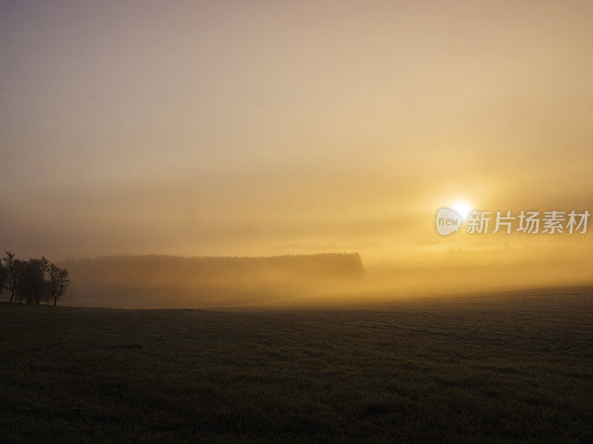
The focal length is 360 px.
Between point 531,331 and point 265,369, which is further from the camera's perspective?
point 531,331

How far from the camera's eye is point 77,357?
24073 millimetres

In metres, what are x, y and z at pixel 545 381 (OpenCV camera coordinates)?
(13.27, 8.56, 19.31)

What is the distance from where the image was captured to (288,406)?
49.8 ft

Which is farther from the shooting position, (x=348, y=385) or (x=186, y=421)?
(x=348, y=385)

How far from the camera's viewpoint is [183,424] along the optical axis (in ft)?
44.6

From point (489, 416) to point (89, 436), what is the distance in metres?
15.2

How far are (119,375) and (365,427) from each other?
14.2m

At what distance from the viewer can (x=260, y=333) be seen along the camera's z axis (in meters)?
35.4

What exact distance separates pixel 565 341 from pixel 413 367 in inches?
724

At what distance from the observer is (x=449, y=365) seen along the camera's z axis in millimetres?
23018

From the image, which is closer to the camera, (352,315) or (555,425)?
(555,425)

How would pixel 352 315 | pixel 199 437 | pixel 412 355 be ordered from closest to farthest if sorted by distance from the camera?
pixel 199 437 < pixel 412 355 < pixel 352 315

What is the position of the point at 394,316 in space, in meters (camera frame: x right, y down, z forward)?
(14.81, 14.34, 53.96)

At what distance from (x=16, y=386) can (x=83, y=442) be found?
31.5ft

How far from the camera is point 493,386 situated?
18414 millimetres

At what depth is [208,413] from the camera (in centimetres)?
1452

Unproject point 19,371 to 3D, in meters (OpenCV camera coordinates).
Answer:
(-16.47, 8.92, 20.68)

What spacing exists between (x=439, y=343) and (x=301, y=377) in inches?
670

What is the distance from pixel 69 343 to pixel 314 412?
24723 millimetres

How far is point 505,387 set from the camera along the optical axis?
18098 mm

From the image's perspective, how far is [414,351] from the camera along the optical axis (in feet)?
90.0

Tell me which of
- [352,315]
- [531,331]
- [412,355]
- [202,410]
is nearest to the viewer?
[202,410]
